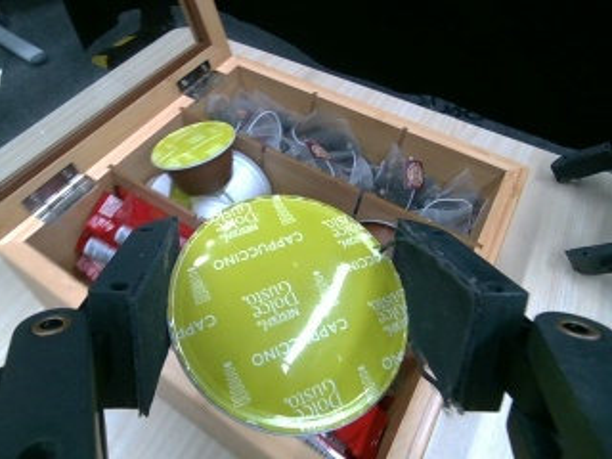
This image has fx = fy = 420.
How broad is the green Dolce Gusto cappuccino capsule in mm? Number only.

49

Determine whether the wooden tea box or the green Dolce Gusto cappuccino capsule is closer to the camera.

green Dolce Gusto cappuccino capsule

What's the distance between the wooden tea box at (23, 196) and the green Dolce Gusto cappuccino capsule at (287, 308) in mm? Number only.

204

